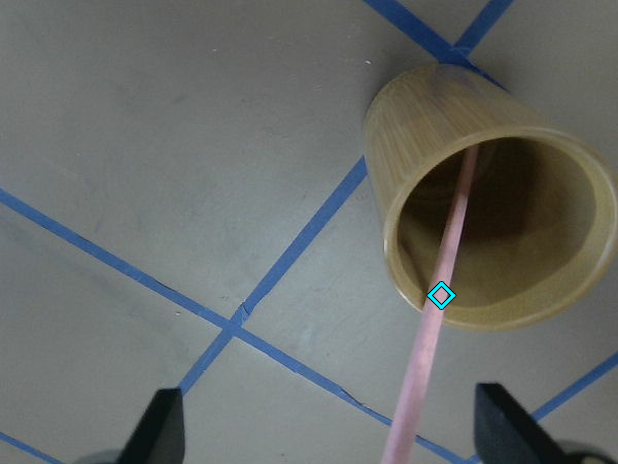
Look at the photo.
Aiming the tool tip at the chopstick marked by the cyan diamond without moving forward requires 5 centimetres to the right and 3 centimetres up.
